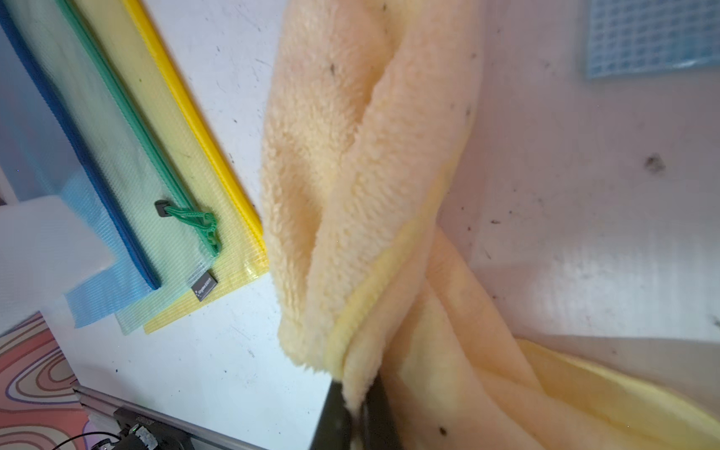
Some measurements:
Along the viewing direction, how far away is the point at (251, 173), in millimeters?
170 mm
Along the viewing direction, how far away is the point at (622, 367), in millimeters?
111 mm
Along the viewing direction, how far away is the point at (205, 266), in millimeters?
221 mm
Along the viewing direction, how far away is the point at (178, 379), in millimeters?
313 mm
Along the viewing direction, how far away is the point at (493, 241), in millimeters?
120 mm
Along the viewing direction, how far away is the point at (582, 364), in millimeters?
114 mm
